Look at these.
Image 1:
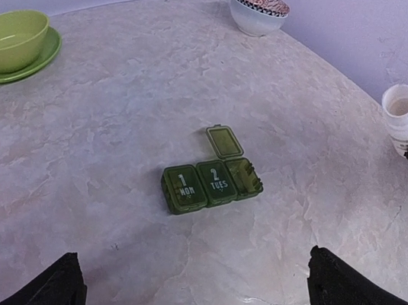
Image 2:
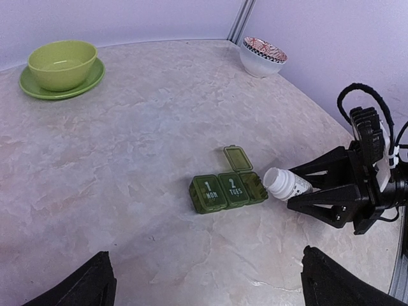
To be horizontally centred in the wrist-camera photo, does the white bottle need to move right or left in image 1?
left

